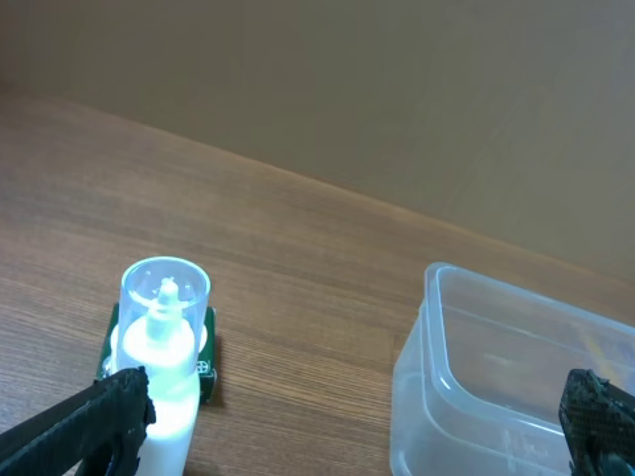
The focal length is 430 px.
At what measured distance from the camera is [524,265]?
1.896ft

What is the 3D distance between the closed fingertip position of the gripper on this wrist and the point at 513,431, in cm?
16.0

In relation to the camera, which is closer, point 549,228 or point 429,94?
point 429,94

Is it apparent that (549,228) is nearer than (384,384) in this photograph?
No

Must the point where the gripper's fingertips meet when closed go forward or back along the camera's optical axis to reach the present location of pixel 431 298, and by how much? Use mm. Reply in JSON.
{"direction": "forward", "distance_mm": 171}

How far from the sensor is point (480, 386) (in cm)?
35.1

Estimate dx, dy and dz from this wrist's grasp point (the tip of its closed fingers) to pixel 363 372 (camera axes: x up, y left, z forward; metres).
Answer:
(-0.071, -0.028, 0.238)

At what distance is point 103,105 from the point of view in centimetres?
60.6

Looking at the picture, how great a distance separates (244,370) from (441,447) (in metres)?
0.14

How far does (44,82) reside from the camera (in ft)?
1.97

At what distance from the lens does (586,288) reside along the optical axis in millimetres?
573

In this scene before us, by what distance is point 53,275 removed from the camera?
0.34 m

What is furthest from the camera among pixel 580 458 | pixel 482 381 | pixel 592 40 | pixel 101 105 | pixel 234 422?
pixel 101 105

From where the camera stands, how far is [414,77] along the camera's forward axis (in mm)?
531

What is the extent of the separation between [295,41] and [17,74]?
1.229 ft

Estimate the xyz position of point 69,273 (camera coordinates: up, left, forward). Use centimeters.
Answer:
(-2.7, 18.7, 34.2)

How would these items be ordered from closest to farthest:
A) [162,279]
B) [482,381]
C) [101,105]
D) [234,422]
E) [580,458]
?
1. [580,458]
2. [162,279]
3. [234,422]
4. [482,381]
5. [101,105]

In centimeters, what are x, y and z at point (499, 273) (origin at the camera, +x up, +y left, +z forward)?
(-4.5, -23.6, 53.7)

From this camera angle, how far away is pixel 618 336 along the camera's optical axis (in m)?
0.31

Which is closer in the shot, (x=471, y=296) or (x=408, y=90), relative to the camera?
(x=471, y=296)

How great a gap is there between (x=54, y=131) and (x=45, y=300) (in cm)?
29.4

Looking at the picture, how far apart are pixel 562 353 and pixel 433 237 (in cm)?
26.7

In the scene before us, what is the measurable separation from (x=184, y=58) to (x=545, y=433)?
55.9 centimetres

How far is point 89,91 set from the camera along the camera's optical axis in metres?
0.60

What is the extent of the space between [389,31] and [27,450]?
53.9 centimetres

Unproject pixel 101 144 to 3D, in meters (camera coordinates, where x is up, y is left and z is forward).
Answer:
(0.111, 0.255, 0.533)

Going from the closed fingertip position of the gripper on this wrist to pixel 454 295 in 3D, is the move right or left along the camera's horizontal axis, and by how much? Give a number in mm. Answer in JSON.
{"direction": "right", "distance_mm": 96}
